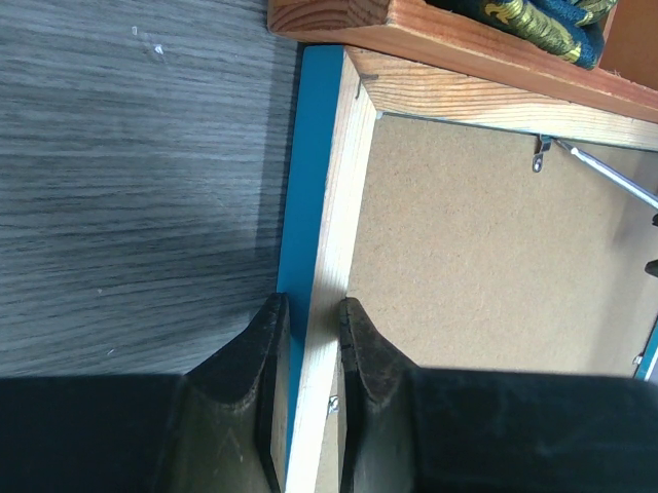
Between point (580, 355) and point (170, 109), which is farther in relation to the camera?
point (580, 355)

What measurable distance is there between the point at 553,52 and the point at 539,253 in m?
0.16

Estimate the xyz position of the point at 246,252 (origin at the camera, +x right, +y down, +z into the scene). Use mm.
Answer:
(-26, 2, 137)

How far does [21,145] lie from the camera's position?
3.71 inches

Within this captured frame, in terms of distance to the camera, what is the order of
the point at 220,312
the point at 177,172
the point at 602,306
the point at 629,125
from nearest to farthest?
the point at 177,172
the point at 220,312
the point at 629,125
the point at 602,306

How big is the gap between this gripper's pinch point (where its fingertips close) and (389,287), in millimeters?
37

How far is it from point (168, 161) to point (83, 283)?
0.125ft

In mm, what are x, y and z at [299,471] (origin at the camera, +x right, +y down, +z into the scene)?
(-11, 82, 160)

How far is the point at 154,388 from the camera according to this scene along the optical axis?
0.03 m

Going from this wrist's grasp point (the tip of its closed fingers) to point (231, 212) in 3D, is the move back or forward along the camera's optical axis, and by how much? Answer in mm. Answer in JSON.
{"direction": "back", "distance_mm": 19}

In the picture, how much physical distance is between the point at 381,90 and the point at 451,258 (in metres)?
0.09

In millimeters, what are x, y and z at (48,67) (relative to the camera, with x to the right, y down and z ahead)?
(-60, -38, 93)

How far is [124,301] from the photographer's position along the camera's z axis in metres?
0.12

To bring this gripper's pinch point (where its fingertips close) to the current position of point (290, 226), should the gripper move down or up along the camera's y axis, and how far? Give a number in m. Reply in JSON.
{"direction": "up", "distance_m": 0.025}

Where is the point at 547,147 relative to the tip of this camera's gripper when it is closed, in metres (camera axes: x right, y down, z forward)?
(0.106, -0.064, 0.056)

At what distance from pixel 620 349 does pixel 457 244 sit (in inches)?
11.50

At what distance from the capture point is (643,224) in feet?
1.04

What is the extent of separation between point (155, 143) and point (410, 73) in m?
0.07

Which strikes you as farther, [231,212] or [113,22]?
[231,212]

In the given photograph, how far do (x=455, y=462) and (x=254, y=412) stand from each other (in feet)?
0.12

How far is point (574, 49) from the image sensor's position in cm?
9.4

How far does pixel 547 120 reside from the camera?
7.22 inches

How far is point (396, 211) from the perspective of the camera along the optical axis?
0.16 meters

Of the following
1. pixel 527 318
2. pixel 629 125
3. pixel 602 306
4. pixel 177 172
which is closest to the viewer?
pixel 177 172

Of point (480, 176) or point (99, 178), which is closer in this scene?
point (99, 178)

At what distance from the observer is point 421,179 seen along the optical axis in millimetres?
163

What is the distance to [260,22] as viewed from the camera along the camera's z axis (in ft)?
0.39
